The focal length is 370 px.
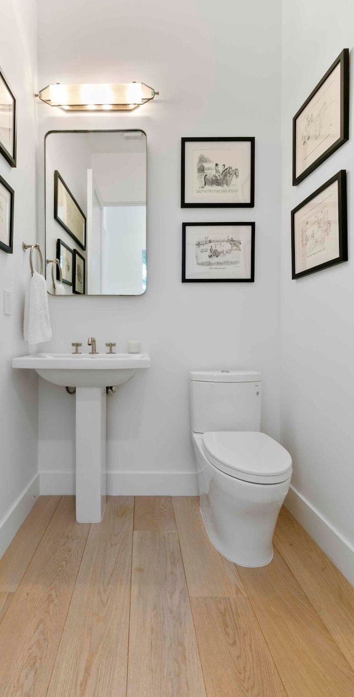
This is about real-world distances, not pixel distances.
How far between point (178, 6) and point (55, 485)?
265 cm

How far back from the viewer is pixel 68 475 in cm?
203

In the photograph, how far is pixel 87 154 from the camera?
6.49ft

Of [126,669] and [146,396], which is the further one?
[146,396]

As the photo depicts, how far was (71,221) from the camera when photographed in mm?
1979

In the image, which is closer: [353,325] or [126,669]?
[126,669]

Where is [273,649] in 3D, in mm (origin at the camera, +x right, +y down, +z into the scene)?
(273, 850, 1045)

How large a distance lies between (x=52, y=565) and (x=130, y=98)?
2199 millimetres

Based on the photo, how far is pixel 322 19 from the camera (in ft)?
5.03

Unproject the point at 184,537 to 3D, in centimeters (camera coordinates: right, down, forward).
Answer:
(3, 82, 161)

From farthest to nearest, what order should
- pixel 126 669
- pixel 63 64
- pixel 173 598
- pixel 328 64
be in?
pixel 63 64 → pixel 328 64 → pixel 173 598 → pixel 126 669

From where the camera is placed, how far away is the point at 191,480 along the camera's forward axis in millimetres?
2033

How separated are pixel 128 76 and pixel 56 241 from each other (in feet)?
3.15

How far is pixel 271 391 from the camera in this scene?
2.05m

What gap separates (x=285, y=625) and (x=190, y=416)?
1027 mm

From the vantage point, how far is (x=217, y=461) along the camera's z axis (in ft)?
4.66

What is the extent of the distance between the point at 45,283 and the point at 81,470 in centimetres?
91

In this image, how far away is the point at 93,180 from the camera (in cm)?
198

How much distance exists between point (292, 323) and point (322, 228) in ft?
1.65

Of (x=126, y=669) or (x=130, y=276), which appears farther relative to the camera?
(x=130, y=276)

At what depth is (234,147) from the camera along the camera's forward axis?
198 centimetres

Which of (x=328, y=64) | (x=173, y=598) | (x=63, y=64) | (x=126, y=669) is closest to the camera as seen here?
(x=126, y=669)

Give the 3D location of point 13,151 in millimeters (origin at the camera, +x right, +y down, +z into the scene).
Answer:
(-710, -856, 1607)
